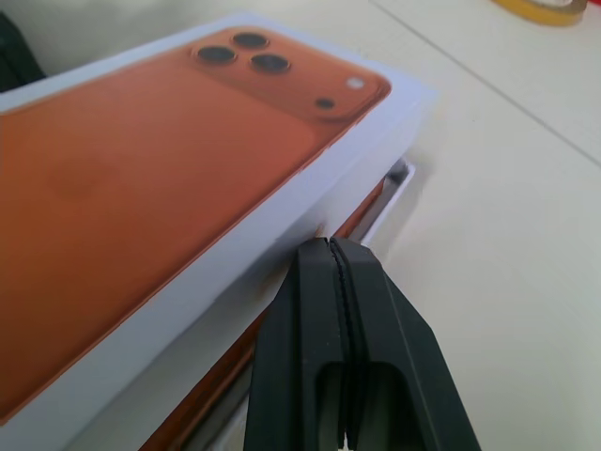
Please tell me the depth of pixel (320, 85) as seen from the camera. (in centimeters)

12.3 centimeters

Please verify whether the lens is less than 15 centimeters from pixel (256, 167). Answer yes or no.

Yes

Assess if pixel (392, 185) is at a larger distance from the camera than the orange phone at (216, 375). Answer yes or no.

Yes

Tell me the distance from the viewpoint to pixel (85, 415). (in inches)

2.3 inches

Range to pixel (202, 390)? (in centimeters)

8.8 centimeters

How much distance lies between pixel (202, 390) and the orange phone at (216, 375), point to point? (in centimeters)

0.5 centimeters

